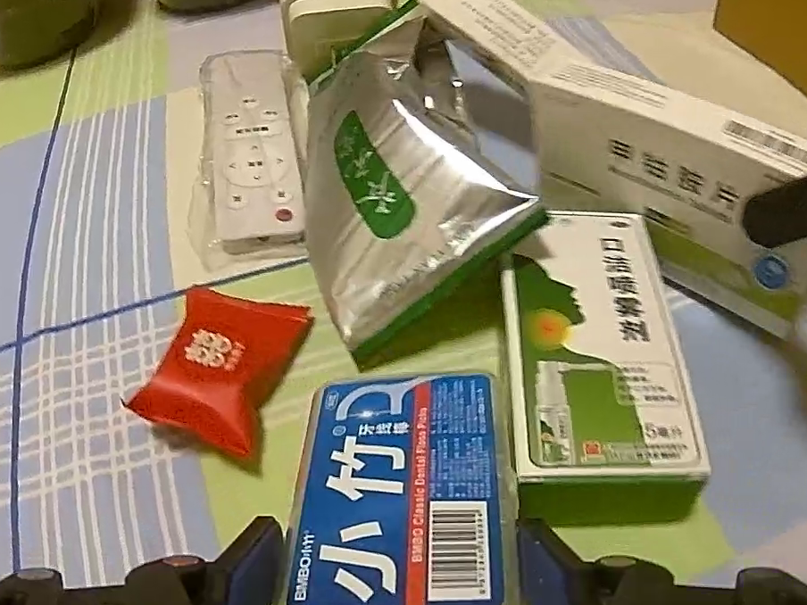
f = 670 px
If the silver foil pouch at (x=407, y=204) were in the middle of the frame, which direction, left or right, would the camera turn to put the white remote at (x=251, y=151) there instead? left
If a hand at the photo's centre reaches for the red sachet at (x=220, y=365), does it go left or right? left
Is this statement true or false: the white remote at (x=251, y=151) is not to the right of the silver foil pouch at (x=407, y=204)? true
